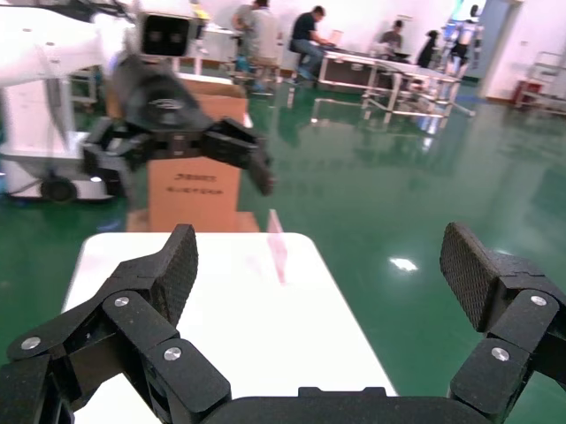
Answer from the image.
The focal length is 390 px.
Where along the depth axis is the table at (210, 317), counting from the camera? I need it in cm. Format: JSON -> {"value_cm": 78.3}
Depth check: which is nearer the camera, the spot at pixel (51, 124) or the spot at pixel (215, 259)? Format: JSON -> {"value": "spot at pixel (215, 259)"}
